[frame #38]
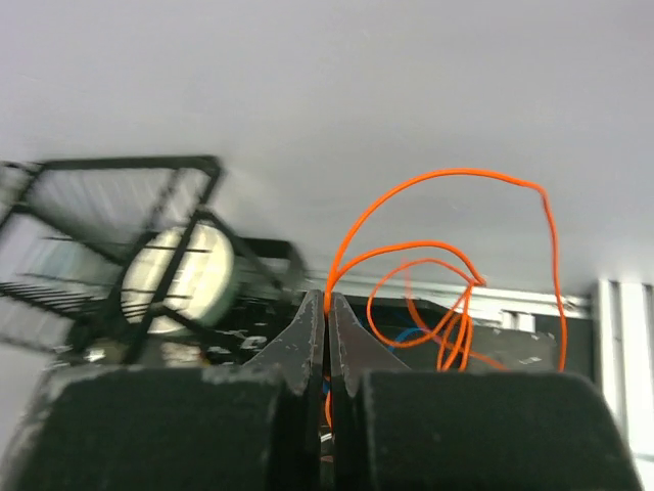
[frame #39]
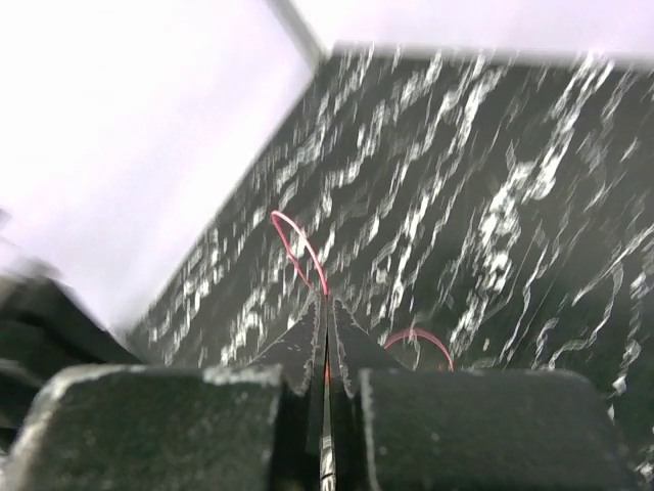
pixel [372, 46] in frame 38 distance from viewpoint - 23.9 cm
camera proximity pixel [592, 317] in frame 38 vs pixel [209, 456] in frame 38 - pixel [209, 456] in frame 38
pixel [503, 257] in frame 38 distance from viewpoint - 43.7 cm
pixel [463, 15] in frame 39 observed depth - 59.1 cm
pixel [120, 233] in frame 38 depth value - 61.8 cm
